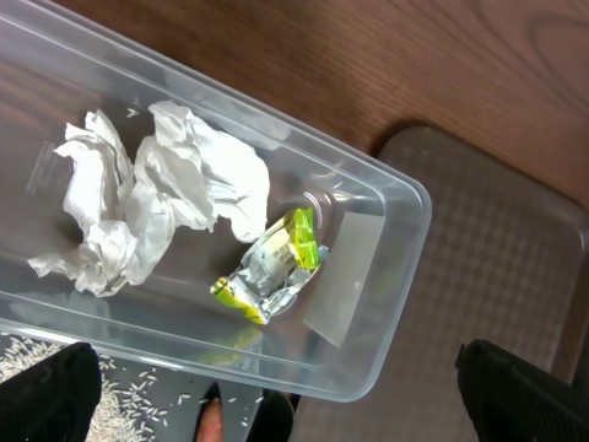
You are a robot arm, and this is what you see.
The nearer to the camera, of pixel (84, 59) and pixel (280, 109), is pixel (84, 59).
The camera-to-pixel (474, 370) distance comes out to 8.7 cm.
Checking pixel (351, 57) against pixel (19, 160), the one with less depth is pixel (19, 160).
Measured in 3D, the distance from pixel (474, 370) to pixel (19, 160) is 26.5 cm.
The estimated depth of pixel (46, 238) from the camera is 24.3 cm.
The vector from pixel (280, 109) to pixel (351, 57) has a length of 7.6 cm.
